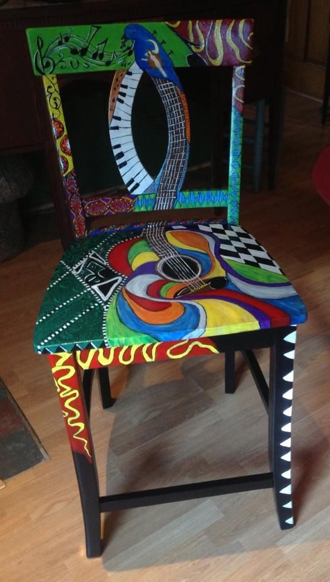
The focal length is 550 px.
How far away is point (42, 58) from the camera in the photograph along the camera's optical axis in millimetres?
890

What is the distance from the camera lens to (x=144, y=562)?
1013 mm

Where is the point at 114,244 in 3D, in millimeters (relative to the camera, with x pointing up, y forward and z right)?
(85, 1003, -92)

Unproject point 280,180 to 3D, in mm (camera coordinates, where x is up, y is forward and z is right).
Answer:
(483, 2396, 508)

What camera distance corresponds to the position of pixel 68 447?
1238 millimetres

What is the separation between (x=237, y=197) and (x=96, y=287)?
35 cm

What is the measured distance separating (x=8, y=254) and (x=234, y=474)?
3.84 feet

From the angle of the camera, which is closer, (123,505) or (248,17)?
(123,505)

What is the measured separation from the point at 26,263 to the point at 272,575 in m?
1.30

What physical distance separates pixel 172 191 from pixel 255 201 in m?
1.26

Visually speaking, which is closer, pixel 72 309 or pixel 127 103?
pixel 72 309

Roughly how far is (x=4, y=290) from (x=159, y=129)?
94cm

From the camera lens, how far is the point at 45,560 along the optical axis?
1026 millimetres

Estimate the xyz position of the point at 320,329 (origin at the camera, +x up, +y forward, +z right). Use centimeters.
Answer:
(-11, 154, 44)

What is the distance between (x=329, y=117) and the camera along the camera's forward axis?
303cm

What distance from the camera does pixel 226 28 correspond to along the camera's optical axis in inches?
35.9

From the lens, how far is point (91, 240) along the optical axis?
1024mm

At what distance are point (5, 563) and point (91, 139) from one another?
5.03 feet

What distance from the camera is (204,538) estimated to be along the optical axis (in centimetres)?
105

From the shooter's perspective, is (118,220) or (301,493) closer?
(301,493)

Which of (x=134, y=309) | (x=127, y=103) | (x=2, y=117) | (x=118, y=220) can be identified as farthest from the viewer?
(x=118, y=220)

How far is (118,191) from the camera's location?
7.52ft

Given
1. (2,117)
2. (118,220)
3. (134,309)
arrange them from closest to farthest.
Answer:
(134,309) < (2,117) < (118,220)
